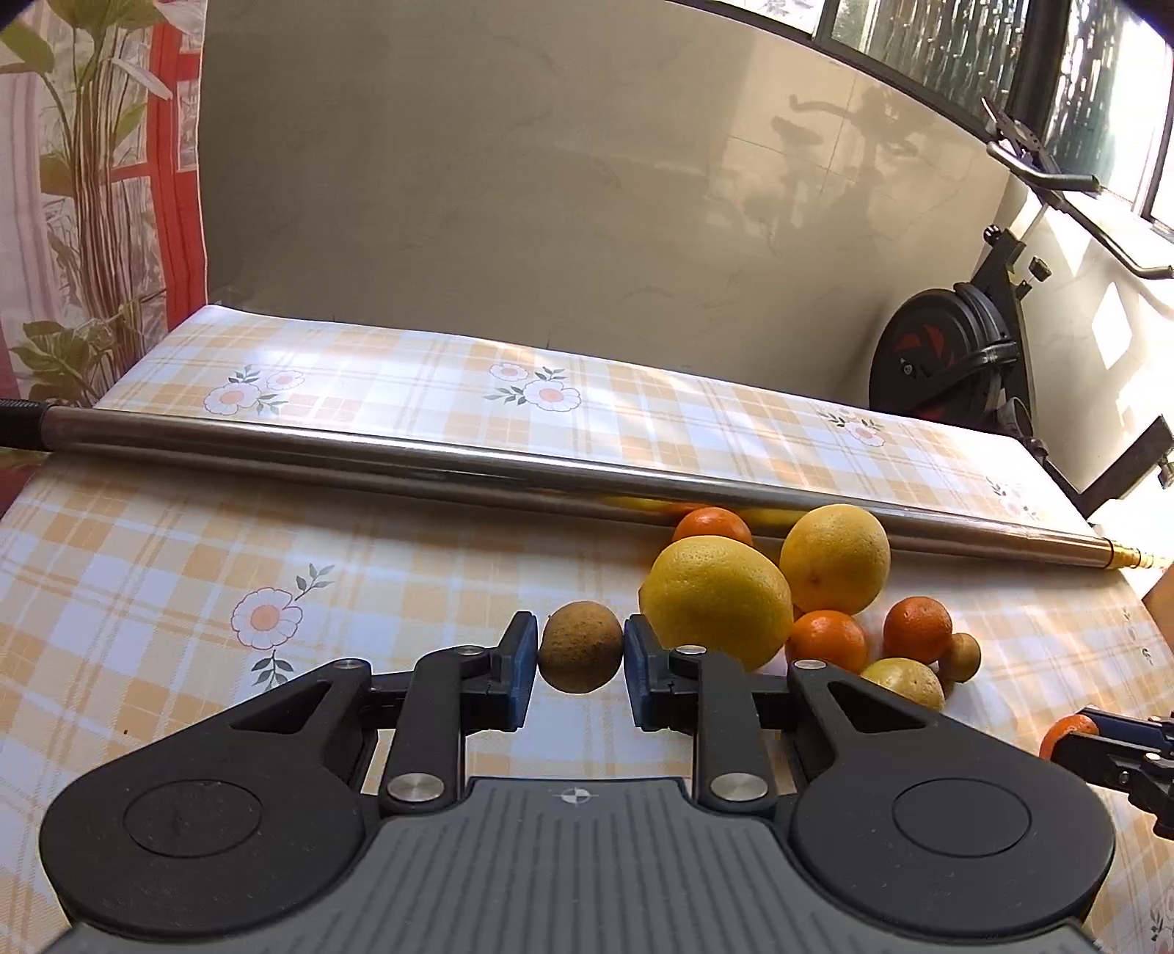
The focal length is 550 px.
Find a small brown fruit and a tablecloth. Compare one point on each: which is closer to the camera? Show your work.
Small brown fruit: at (582, 645), depth ≈ 13.3 cm
Tablecloth: at (183, 572), depth ≈ 20.0 cm
Depths: 13.3 < 20.0
Answer: small brown fruit
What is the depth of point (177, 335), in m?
0.355
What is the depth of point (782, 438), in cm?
38.7
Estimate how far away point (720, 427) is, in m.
0.379
